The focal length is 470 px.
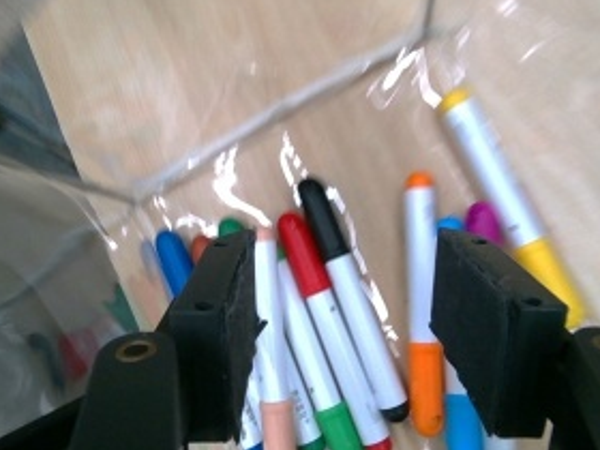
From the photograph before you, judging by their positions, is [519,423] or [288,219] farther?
[288,219]

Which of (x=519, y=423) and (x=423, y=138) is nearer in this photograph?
(x=519, y=423)

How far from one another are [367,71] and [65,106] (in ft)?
0.61

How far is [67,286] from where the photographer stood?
0.949 feet

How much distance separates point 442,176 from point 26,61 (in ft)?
0.93

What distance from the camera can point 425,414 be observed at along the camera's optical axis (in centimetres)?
22.7

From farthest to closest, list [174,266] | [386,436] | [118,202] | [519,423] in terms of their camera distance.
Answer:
[118,202] > [174,266] > [386,436] > [519,423]

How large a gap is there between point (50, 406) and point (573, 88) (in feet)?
1.11

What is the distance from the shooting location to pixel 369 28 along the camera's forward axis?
269 mm

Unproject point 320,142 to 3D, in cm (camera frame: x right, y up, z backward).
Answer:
(1.2, 4.7, -26.6)

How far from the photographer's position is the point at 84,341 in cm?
28.1

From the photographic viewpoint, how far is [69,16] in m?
0.30

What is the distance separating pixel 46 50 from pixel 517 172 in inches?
11.59

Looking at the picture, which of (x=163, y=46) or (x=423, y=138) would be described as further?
(x=163, y=46)

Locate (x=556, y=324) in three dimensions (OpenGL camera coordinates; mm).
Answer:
(39, -15, -70)

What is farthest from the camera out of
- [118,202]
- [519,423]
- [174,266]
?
[118,202]

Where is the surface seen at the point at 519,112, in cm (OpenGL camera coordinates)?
(12.0, 6.1, -25.2)

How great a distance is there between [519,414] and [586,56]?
245mm

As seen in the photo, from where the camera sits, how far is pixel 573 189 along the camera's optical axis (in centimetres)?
24.4

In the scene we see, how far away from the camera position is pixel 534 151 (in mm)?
248

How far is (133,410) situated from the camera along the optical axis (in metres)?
0.06

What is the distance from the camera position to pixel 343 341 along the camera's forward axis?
9.38 inches

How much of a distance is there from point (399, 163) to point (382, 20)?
0.09 meters
